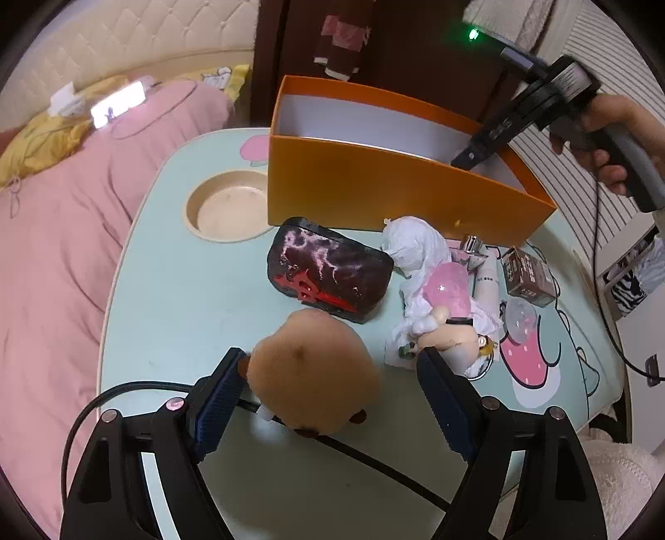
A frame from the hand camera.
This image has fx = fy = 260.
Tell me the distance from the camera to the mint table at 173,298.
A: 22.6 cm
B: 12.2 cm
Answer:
B
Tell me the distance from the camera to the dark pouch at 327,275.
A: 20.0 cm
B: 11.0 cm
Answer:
B
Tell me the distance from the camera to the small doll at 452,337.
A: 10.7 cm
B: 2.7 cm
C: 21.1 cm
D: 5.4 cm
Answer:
A
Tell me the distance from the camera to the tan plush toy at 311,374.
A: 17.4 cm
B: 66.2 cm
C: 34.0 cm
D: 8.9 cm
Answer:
D
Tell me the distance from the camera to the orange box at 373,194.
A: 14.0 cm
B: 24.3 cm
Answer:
A
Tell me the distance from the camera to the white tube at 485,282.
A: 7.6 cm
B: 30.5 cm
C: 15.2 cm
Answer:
C
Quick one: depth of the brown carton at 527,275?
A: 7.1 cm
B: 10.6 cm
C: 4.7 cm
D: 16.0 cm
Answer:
D
